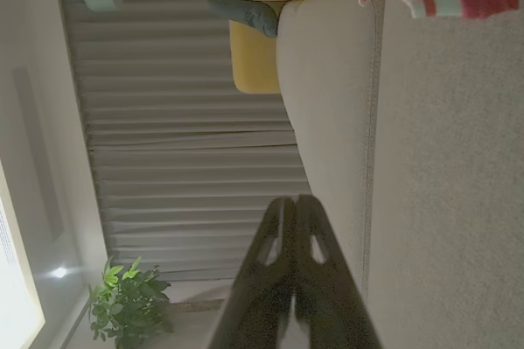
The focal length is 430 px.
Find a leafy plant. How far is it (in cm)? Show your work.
Position in the image: (129, 299)
Endpoints: (93, 315), (164, 310)
Size in pixels = √((164 - 93)² + (315 - 310)²) = 71 px
Actual size ≈ 57.8 cm
Depth = focal length · actual size / size in pixels = 430 · 57.8 / 71 = 350.1 cm
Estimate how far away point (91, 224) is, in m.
4.190
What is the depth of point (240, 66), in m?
2.898
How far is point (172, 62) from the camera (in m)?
3.774
